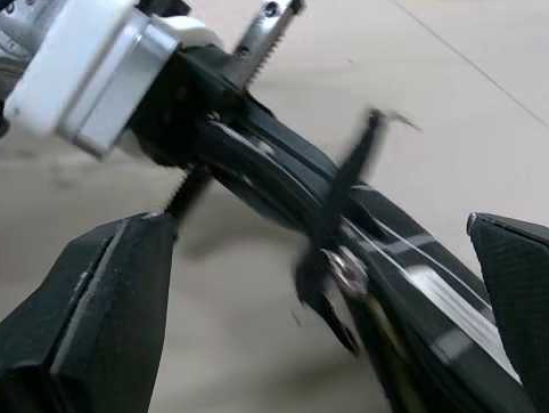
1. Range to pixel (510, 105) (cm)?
I'd estimate 32.6 centimetres.
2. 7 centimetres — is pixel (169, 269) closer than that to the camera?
no
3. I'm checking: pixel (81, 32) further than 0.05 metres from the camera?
yes
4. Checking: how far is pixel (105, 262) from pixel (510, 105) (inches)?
The distance is about 13.2 inches.
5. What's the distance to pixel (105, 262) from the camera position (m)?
Pixel (105, 262) sits about 0.071 metres away.
